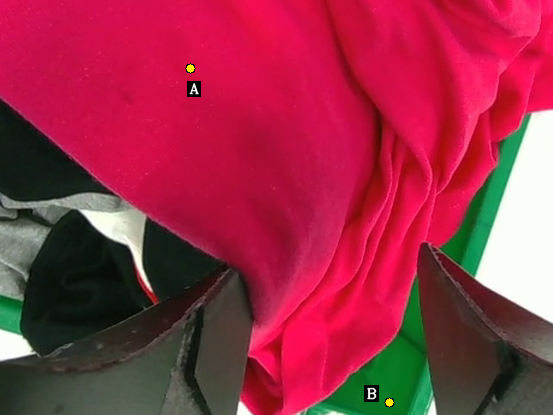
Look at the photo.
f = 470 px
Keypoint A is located 7.1 cm from the end effector's fingertips.
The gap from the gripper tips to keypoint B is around 13.3 cm.
